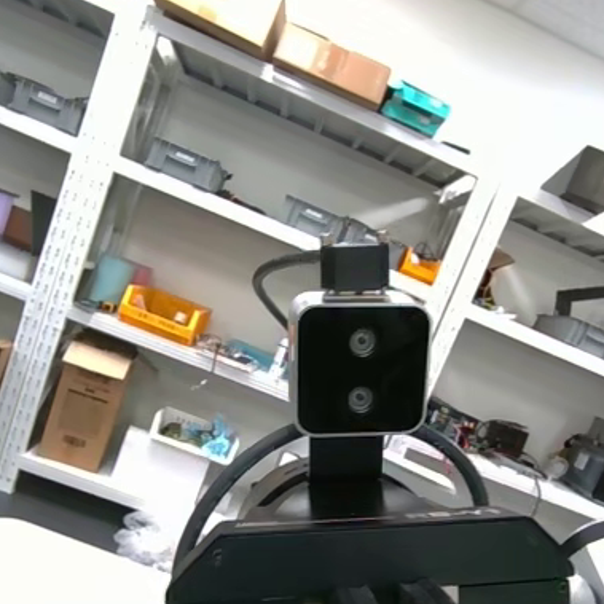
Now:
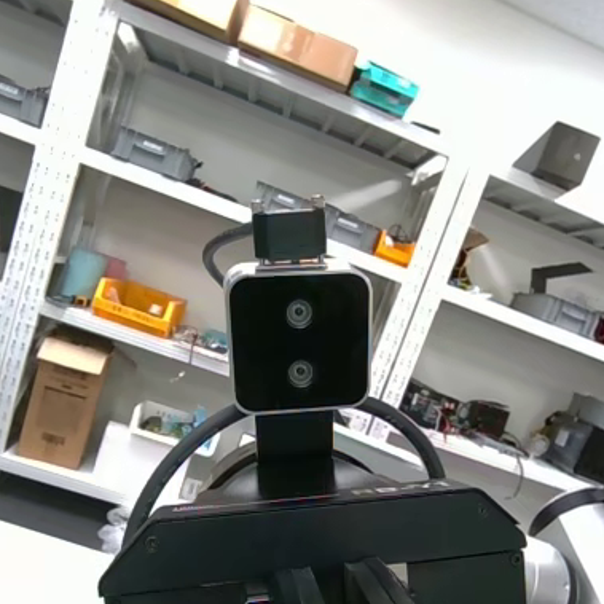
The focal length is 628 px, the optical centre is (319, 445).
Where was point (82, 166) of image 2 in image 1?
[115, 175]
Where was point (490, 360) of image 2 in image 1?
[511, 380]
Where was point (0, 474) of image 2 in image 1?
[21, 473]
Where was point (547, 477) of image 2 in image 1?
[565, 500]
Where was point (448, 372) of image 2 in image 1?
[468, 390]
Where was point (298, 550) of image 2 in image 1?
[360, 568]
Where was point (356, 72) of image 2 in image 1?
[388, 91]
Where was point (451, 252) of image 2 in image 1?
[477, 272]
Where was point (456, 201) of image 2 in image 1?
[483, 221]
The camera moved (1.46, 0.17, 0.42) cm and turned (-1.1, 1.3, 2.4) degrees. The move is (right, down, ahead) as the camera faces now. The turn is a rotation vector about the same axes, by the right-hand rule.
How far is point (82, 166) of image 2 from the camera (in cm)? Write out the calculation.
In image 1: (115, 175)
Lens distortion: small
With the camera's turn undone = (115, 175) rotated by (1.1, -1.3, -2.4) degrees = (86, 168)
Parallax in x = 86 - 82 = 4 px, too small to triangulate
Estimated depth ≈ 229.0 cm
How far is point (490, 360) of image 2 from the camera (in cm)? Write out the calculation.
In image 1: (511, 380)
Lens distortion: small
With the camera's turn undone = (511, 380) rotated by (1.1, -1.3, -2.4) degrees = (493, 361)
Parallax in x = 493 - 490 = 3 px, too small to triangulate
Estimated depth ≈ 291.6 cm
